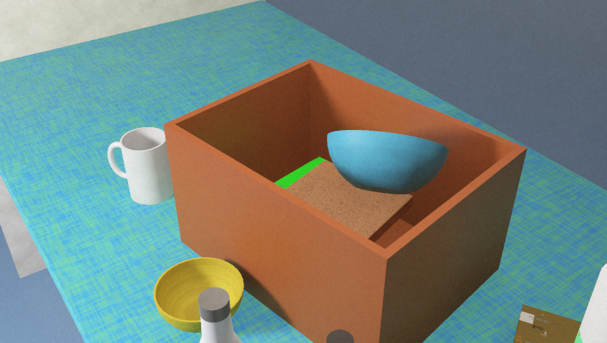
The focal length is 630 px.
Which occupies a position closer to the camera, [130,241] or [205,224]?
[205,224]

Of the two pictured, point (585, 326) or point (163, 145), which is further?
point (163, 145)

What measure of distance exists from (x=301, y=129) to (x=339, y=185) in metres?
0.203

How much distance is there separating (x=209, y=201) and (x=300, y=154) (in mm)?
287

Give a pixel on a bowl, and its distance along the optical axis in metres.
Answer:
[187, 287], 0.914 metres

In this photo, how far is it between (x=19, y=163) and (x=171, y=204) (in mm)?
337

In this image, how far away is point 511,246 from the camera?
100.7 cm

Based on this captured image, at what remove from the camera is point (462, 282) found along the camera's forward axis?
868mm

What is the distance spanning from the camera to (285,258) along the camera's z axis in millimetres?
810

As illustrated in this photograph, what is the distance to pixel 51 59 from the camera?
1584mm

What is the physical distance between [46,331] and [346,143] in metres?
1.278

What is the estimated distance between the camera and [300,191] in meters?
0.930

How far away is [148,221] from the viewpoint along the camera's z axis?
106.2cm

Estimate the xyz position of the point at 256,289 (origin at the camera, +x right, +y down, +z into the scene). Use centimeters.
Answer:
(-6.7, 16.9, 90.4)

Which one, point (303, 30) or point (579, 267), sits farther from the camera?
point (303, 30)

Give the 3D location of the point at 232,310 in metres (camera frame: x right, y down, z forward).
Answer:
(-0.094, 0.184, 0.837)

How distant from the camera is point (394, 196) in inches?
36.13

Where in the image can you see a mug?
[144,164]

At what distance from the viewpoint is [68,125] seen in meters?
1.321
